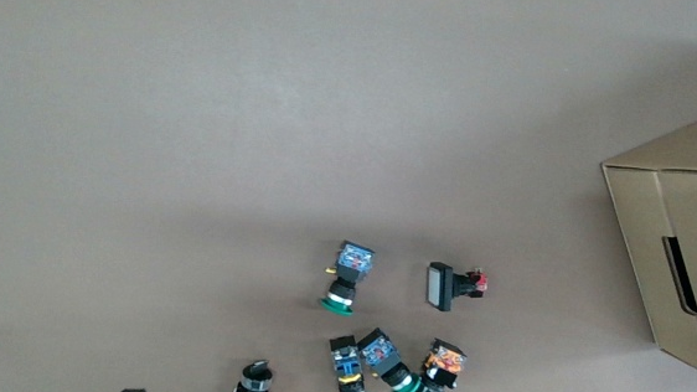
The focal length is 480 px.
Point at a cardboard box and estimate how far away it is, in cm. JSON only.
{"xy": [661, 182], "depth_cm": 45.9}
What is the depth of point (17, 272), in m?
0.536
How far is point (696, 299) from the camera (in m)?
0.476
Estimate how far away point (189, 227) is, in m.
0.537
